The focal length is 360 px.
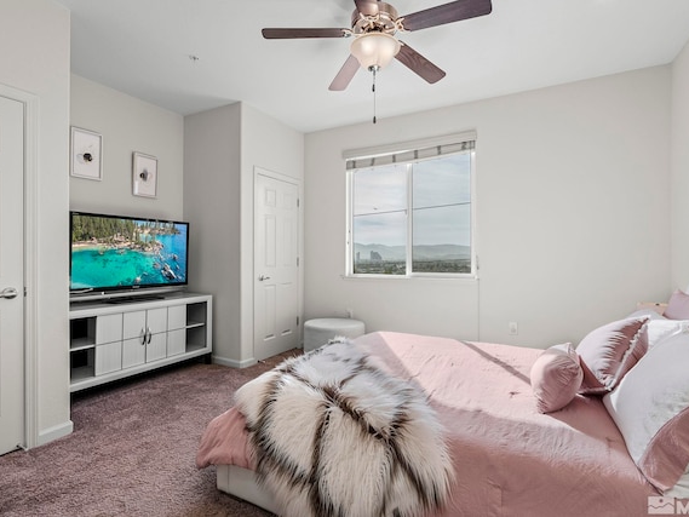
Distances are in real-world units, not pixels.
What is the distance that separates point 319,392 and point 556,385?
97 cm

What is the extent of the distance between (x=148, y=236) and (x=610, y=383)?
11.8 feet

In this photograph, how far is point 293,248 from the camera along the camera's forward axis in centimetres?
452

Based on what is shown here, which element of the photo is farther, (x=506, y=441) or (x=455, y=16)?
(x=455, y=16)

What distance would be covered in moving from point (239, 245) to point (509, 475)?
309 centimetres

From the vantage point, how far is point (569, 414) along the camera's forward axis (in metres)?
1.48

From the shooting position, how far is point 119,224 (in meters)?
3.18

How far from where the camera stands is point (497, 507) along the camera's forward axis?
1.17 m

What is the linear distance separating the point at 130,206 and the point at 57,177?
4.51 ft

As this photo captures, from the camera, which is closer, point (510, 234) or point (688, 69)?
point (688, 69)

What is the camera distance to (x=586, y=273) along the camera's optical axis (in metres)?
3.33

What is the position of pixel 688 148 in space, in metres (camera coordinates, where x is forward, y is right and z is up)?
(2.73, 2.51, 0.81)

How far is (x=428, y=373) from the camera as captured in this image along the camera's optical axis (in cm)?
199

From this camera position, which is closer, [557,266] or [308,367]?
[308,367]

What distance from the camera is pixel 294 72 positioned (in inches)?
122

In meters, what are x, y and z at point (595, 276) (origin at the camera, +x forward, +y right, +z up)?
(3.30, 2.23, -0.16)

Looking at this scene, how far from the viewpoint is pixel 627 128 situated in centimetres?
318

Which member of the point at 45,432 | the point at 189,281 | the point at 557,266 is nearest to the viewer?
the point at 45,432

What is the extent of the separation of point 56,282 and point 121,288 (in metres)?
0.96

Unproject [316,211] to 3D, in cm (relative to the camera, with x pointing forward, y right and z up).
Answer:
(461, -36, 60)

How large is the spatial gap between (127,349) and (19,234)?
4.33 ft

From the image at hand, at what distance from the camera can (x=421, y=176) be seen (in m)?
4.16

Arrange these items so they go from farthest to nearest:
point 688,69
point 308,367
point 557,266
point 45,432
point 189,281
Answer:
point 189,281 → point 557,266 → point 688,69 → point 45,432 → point 308,367
